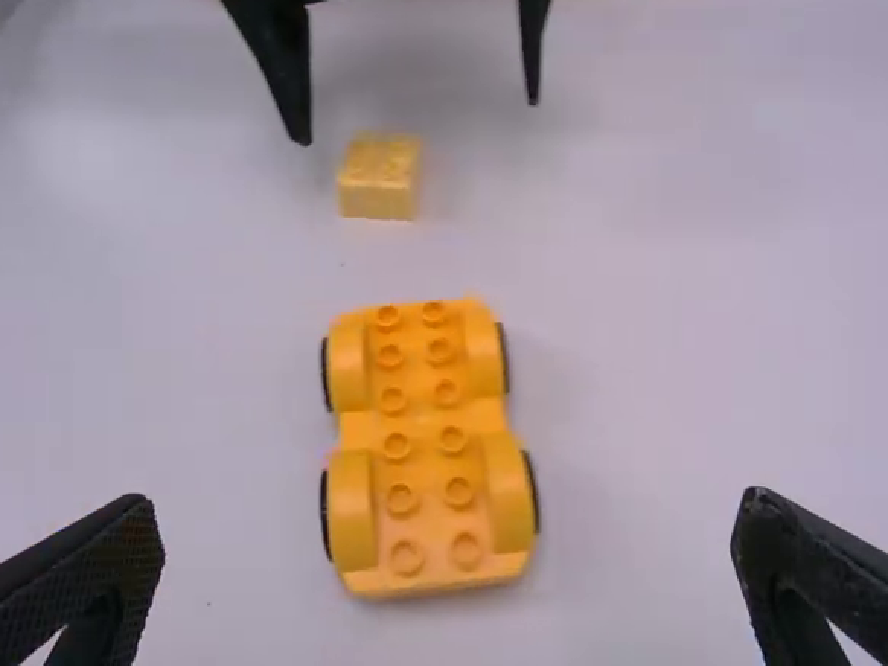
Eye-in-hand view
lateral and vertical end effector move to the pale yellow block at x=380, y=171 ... left: 28 mm, up: 12 mm
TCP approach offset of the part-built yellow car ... 63 mm
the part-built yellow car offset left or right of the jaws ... left: 5 mm
